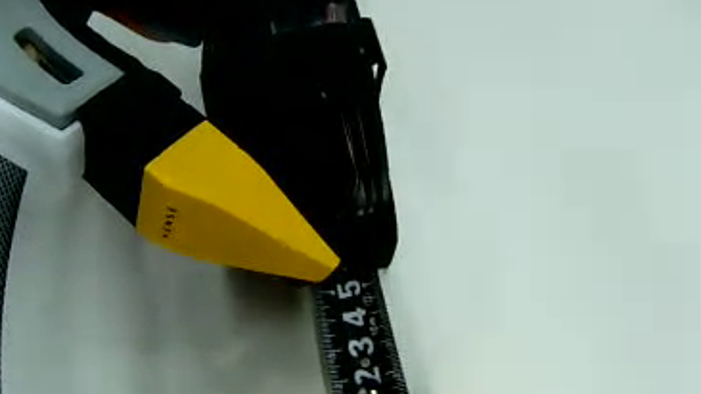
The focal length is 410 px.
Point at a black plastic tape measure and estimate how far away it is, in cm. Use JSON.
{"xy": [366, 381], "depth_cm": 11.0}
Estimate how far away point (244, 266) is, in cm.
9.7
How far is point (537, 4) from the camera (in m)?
0.206
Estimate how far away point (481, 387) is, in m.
0.128
